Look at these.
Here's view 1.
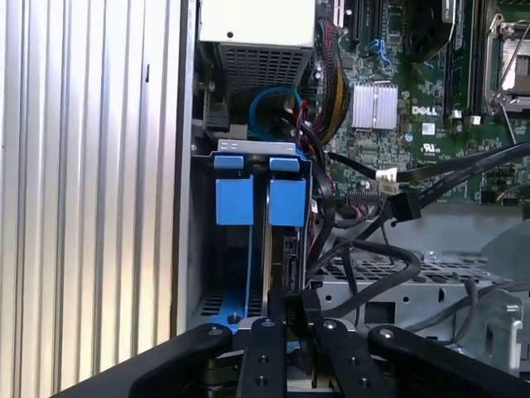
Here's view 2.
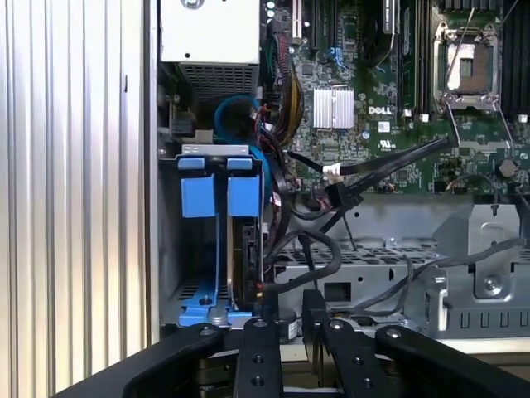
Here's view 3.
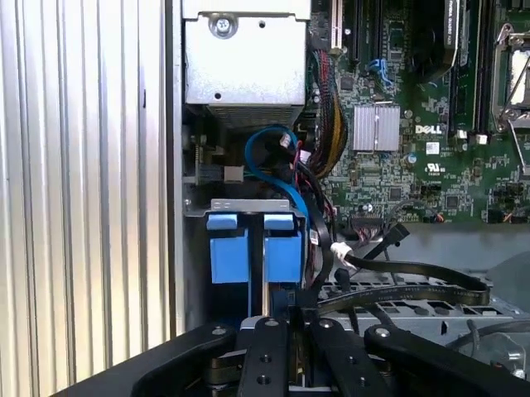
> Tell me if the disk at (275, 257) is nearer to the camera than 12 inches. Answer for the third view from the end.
yes
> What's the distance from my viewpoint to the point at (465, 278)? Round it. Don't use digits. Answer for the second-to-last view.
eleven inches
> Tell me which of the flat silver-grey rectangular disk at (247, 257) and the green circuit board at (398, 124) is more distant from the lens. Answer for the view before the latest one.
the green circuit board
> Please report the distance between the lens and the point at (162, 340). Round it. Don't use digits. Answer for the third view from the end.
thirteen inches
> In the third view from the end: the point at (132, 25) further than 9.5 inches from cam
yes
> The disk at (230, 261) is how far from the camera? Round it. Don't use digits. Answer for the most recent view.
seven inches
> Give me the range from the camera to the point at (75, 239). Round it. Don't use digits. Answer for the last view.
thirteen inches
